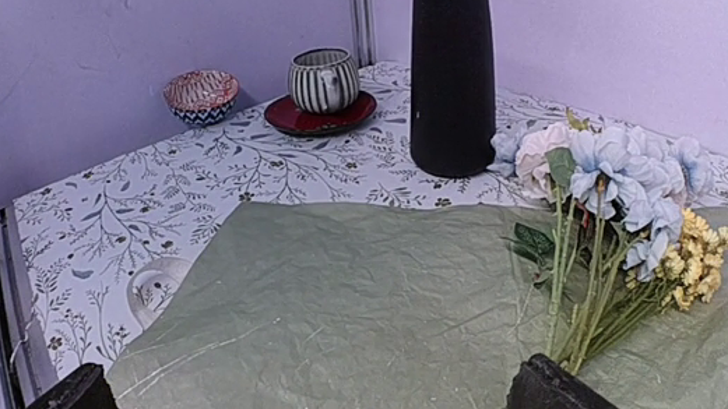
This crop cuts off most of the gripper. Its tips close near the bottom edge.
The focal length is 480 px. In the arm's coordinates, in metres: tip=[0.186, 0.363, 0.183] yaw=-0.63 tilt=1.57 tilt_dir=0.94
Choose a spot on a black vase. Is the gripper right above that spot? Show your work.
Black vase: pixel (452, 60)
Spot straight below the gripper: below the picture
Error right in the picture ≈ 0.136 m
Error up in the picture ≈ 0.368 m
Picture right, in the arm's axes = (cos(yaw), sin(yaw)) = (cos(-0.63), sin(-0.63)) = (0.808, -0.589)
Picture up, in the arm's axes = (-sin(yaw), cos(yaw)) = (0.589, 0.808)
Move = error right × picture right + error up × picture up = 0.136 × (0.808, -0.589) + 0.368 × (0.589, 0.808) = (0.327, 0.217) m
New position = tip + move = (0.186, 0.363) + (0.327, 0.217) = (0.513, 0.580) m
Length of the move = √(0.327² + 0.217²) = 0.392 m
Lined up (within 0.02 m)? 0.392 ≥ 0.02, so no
